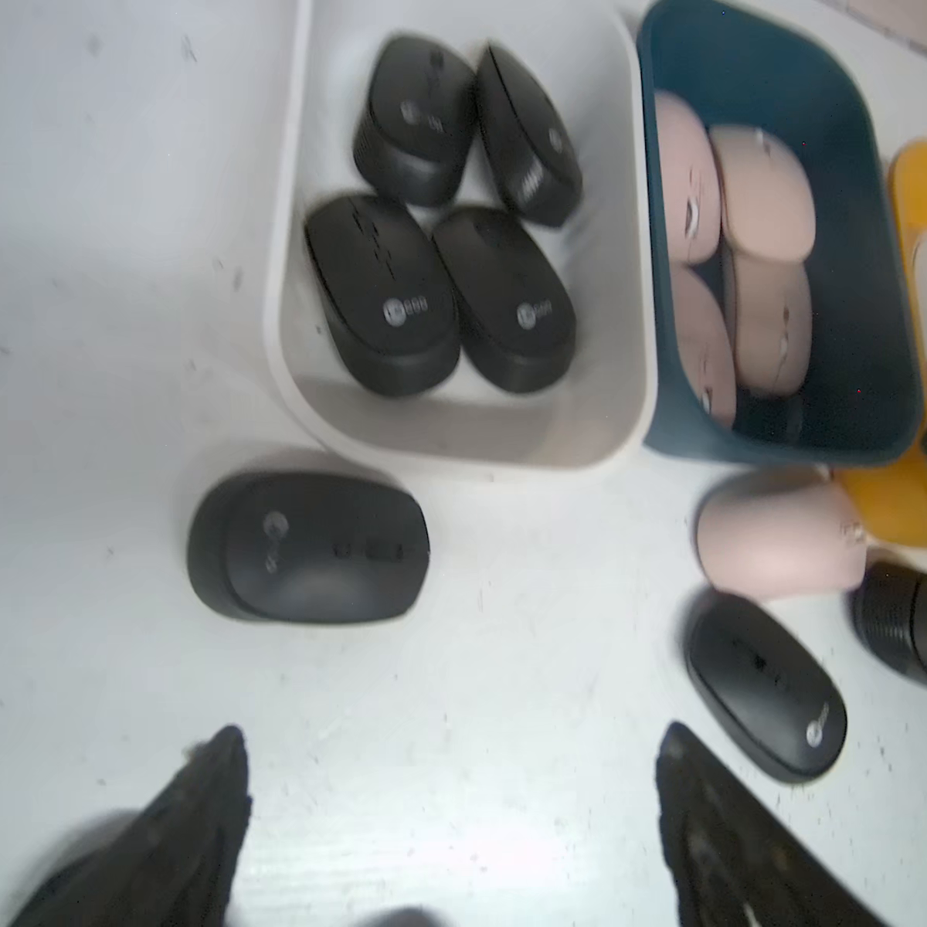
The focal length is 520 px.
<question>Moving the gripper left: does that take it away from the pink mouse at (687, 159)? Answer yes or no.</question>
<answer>Yes</answer>
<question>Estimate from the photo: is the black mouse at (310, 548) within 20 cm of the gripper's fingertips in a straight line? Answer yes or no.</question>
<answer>Yes</answer>
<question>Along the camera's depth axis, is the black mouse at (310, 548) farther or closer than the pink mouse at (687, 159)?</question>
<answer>Closer</answer>
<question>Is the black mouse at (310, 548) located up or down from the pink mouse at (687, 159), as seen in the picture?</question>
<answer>Down</answer>
